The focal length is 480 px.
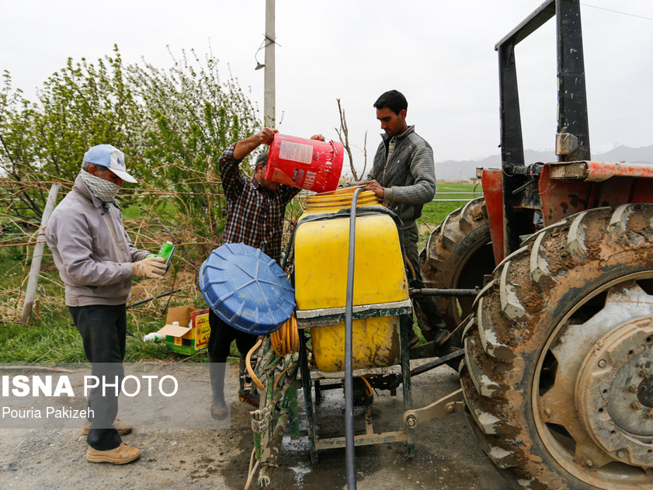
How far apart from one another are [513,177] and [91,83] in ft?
22.6

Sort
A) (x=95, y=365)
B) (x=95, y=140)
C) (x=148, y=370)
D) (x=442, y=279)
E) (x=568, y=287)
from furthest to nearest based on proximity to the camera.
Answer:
(x=95, y=140) → (x=148, y=370) → (x=442, y=279) → (x=95, y=365) → (x=568, y=287)

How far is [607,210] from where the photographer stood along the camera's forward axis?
218 cm

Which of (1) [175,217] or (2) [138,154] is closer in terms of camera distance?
(1) [175,217]

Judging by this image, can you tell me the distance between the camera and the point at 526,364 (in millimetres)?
2122

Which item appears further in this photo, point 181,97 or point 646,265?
point 181,97

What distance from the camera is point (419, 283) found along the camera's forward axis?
3.39 m

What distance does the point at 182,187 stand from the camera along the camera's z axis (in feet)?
19.6

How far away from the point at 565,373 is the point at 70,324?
16.8 feet

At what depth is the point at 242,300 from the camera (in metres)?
2.35

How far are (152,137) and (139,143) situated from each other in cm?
118

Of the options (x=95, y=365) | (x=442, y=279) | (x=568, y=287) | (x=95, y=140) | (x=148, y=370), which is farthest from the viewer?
(x=95, y=140)

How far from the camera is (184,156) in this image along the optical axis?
5966mm

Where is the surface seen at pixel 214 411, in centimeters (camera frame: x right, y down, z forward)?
(-80, 120, 346)

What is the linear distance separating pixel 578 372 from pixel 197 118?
18.5 ft

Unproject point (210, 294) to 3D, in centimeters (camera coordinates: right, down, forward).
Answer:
(-57, 24, 235)

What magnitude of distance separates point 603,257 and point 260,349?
2067mm

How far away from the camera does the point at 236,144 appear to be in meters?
3.41

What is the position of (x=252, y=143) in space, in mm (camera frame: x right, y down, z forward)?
(-488, -677, 3191)

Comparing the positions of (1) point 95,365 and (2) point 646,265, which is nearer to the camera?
(2) point 646,265

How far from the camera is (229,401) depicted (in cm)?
375

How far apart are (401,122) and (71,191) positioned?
233 centimetres

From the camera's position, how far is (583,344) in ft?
7.13
